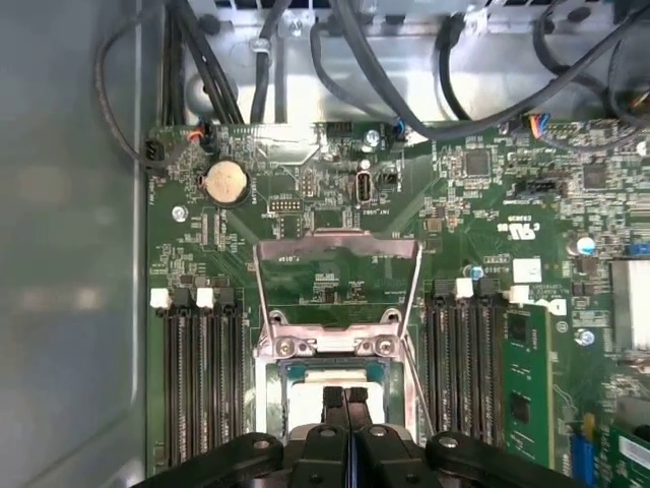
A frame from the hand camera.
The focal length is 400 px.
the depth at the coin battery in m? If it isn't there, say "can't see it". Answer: 0.191
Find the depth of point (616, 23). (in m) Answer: 0.213
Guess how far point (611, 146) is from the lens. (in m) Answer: 0.198
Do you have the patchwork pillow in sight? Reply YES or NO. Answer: NO
